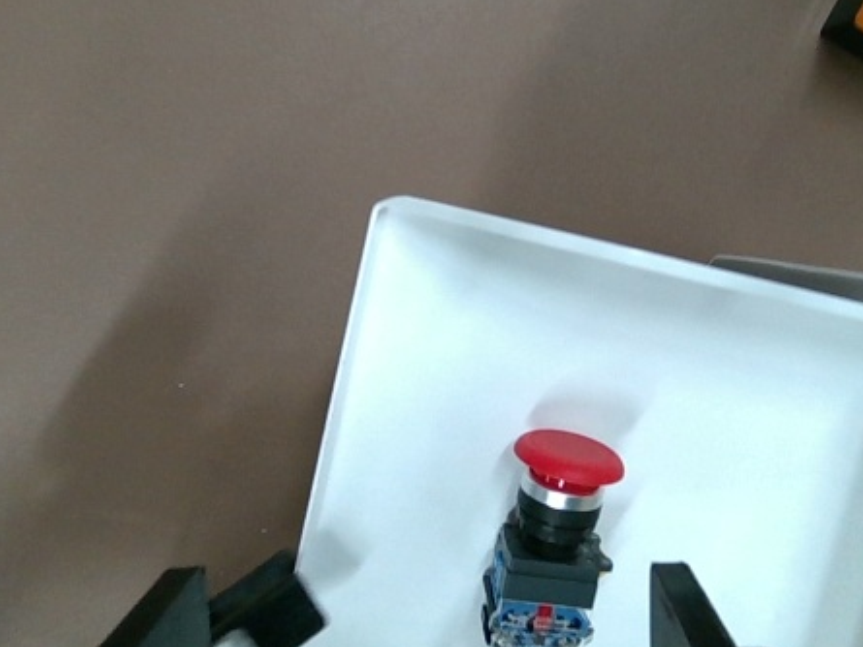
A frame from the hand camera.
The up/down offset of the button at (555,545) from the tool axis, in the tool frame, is 34 millimeters down.
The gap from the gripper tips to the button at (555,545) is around 106 millimeters.
